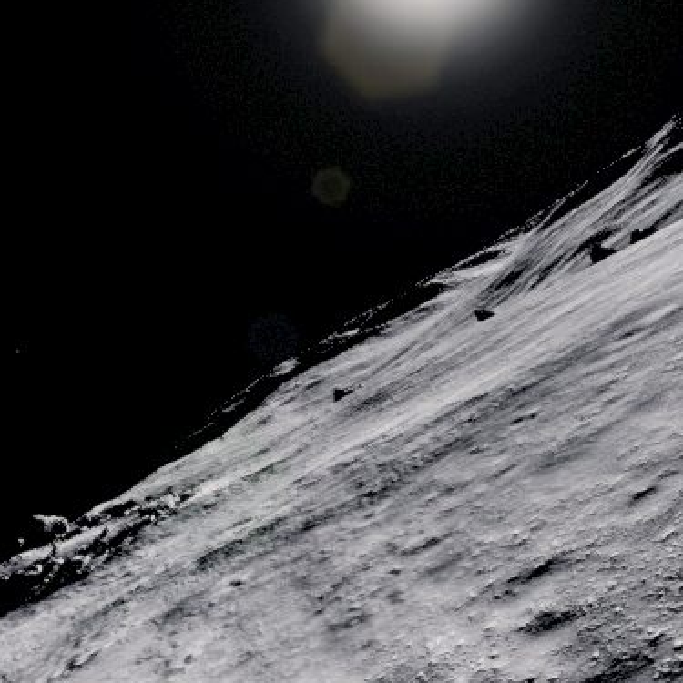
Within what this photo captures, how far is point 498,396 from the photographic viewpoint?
59.9 feet

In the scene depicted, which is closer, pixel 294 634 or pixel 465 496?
pixel 294 634

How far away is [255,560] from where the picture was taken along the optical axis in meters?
17.4

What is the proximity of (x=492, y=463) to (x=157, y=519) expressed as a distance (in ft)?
118

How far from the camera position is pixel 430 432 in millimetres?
19593

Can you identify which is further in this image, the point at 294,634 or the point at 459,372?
the point at 459,372

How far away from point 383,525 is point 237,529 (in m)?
13.7

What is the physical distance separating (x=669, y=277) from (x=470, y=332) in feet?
83.2

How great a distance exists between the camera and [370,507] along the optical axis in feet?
50.3

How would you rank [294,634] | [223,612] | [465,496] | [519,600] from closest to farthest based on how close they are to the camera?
[519,600], [294,634], [465,496], [223,612]

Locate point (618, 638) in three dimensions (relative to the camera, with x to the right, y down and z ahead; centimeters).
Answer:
(226, 238, 543)

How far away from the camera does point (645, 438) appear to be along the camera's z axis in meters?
8.72

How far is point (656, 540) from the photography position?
630 cm

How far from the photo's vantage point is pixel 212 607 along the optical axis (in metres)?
15.1

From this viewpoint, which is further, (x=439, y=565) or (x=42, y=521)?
(x=42, y=521)

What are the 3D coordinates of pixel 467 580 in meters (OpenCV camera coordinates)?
(1.58, 3.00, 8.29)

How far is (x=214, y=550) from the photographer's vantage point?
23567 mm

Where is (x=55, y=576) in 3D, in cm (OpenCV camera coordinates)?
(-1891, 1500, 3990)

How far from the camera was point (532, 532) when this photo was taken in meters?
8.31

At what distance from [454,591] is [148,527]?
125 ft

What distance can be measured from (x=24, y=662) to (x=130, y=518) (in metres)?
24.0

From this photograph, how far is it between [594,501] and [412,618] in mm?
2759

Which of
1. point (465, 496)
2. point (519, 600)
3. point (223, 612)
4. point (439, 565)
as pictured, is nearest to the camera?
point (519, 600)
